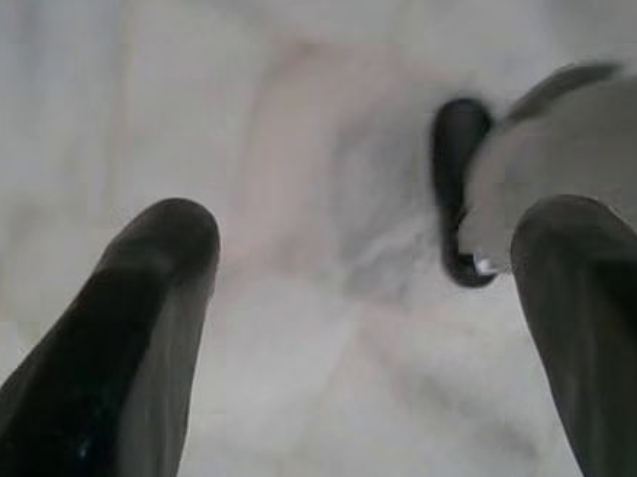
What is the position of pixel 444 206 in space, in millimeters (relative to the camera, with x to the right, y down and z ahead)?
(125, -32, 576)

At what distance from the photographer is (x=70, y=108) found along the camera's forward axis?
585mm

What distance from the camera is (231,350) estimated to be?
2.066ft

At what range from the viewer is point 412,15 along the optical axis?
1.766 ft

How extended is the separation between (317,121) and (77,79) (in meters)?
0.24

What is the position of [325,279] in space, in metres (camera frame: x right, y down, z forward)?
(0.009, 0.041, 0.605)

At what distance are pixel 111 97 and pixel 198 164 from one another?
0.11 meters

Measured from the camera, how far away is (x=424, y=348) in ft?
2.00

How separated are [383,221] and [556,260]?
501 mm

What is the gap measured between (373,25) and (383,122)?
0.302 feet

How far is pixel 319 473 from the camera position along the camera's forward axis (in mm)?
656

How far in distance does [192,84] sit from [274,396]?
13.31 inches

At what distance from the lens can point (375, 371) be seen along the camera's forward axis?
24.52 inches

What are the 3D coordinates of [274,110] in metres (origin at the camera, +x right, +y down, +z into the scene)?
(-0.042, -0.125, 0.569)

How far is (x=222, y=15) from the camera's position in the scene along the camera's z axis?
1.803ft

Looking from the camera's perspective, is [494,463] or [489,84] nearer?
[489,84]

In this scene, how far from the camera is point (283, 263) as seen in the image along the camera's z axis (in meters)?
0.60

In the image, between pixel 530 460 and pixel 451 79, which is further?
pixel 530 460

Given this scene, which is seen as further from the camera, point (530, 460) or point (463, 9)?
point (530, 460)

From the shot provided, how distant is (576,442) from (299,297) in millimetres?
530

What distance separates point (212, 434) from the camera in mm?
655
